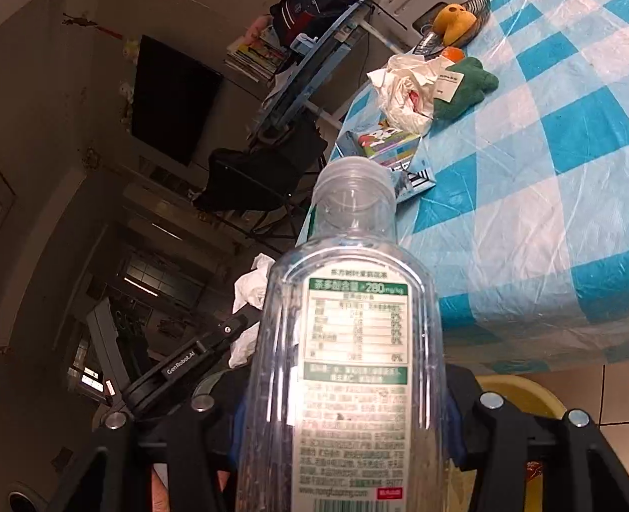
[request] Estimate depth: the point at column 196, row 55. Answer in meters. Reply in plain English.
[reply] The camera is 1.60 metres from the point at column 196, row 55.
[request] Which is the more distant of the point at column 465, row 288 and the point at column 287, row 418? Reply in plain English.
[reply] The point at column 465, row 288 sits farther back.
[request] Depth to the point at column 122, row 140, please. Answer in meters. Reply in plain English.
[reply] It's roughly 2.59 metres from the lens.
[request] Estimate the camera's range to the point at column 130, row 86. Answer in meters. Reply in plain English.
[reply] 1.90 metres, roughly.
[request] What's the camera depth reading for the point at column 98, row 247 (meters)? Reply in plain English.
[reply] About 3.98 metres.
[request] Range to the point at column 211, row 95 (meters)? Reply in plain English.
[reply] Around 1.86 metres.
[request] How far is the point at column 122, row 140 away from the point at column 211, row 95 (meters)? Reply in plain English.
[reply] About 1.47 metres, straight-line.
